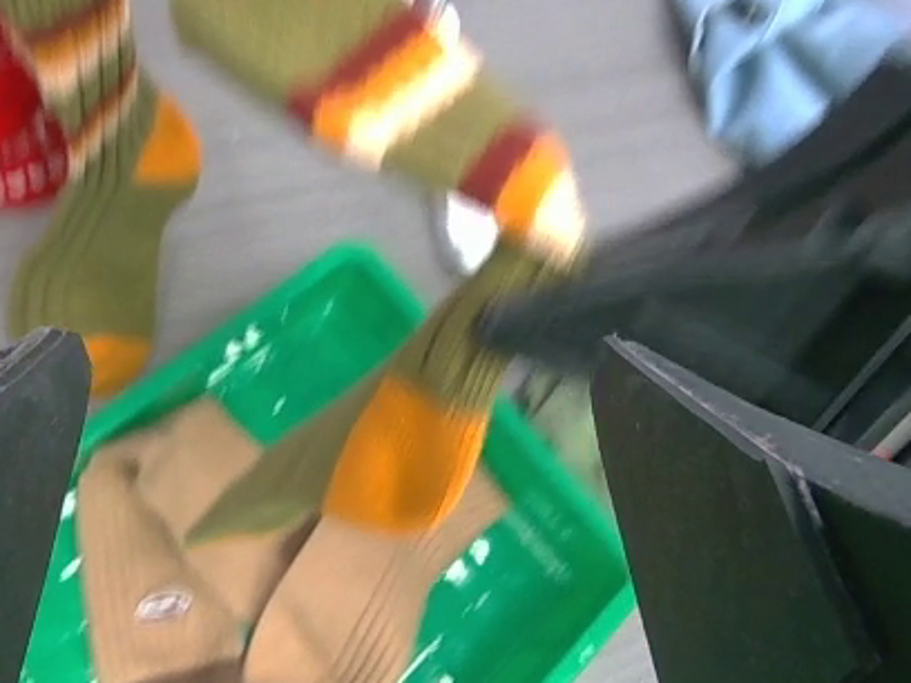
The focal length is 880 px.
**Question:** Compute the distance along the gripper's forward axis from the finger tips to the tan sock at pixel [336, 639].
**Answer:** 1.9in

